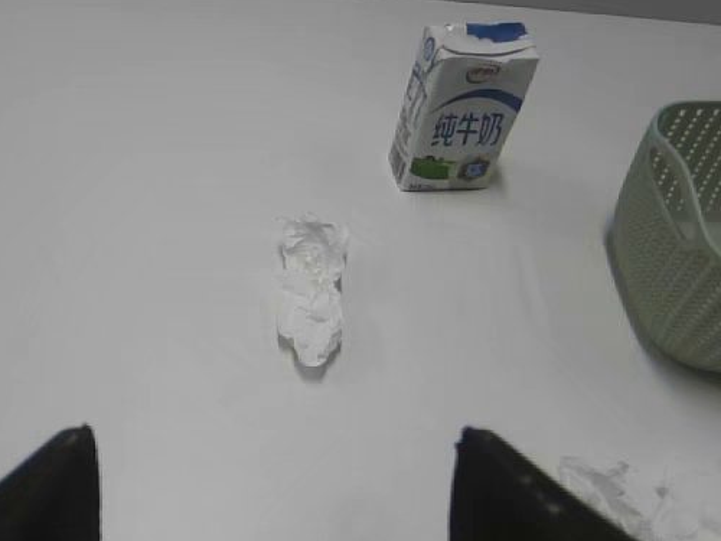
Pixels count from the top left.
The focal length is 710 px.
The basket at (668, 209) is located 0.351 m from the end effector's fingertips.
